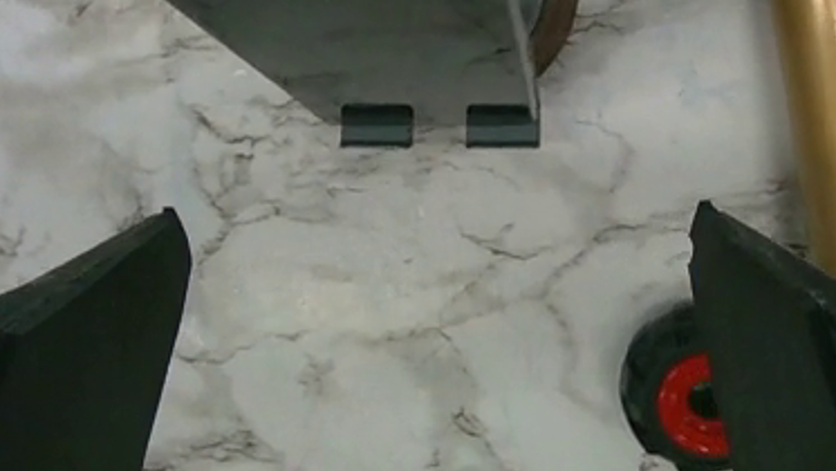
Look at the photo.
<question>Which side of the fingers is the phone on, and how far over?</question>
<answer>2.3cm left</answer>
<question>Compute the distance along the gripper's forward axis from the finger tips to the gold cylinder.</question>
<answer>12.3cm</answer>
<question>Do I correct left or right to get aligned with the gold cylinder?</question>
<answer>right</answer>
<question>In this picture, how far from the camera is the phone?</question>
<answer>20.5cm</answer>
